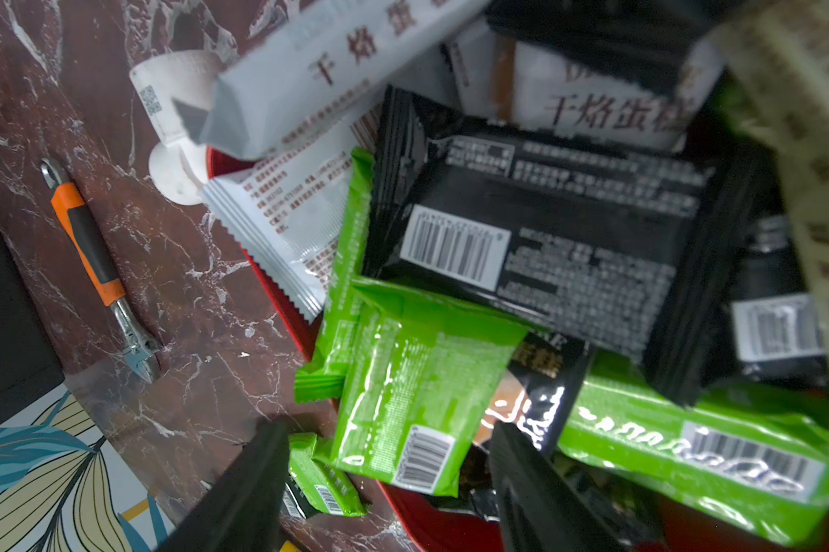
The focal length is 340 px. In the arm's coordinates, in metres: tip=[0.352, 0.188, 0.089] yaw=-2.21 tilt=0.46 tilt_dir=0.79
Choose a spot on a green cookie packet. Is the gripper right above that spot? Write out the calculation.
Green cookie packet: pixel (434, 343)
Going straight down, the gripper lands at: (403, 412)
Error right in the image ≈ 0.008 m
Error up in the image ≈ 0.025 m
Image right, in the arm's axes = (cos(yaw), sin(yaw)) = (cos(-2.21), sin(-2.21)) = (-0.597, -0.803)
Image up, in the arm's axes = (-sin(yaw), cos(yaw)) = (0.803, -0.597)
Move = error right · image right + error up · image up = 0.008 · (-0.597, -0.803) + 0.025 · (0.803, -0.597) = (0.015, -0.021) m
Goal = tip + move = (0.352, 0.188) + (0.015, -0.021) = (0.367, 0.167) m
Distance to move = √(0.015² + (-0.021)²) = 0.026 m
Lined up (within 0.02 m)? 0.026 ≥ 0.02, so no
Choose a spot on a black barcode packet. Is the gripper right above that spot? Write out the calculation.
Black barcode packet: pixel (544, 227)
Going straight down, the gripper lands at: (403, 412)
Error right in the image ≈ 0.029 m
Error up in the image ≈ 0.056 m
Image right, in the arm's axes = (cos(yaw), sin(yaw)) = (cos(-2.21), sin(-2.21)) = (-0.597, -0.803)
Image up, in the arm's axes = (-sin(yaw), cos(yaw)) = (0.803, -0.597)
Move = error right · image right + error up · image up = 0.029 · (-0.597, -0.803) + 0.056 · (0.803, -0.597) = (0.028, -0.057) m
Goal = tip + move = (0.352, 0.188) + (0.028, -0.057) = (0.380, 0.131) m
Distance to move = √(0.028² + (-0.057)²) = 0.064 m
Lined up (within 0.02 m)? 0.064 ≥ 0.02, so no
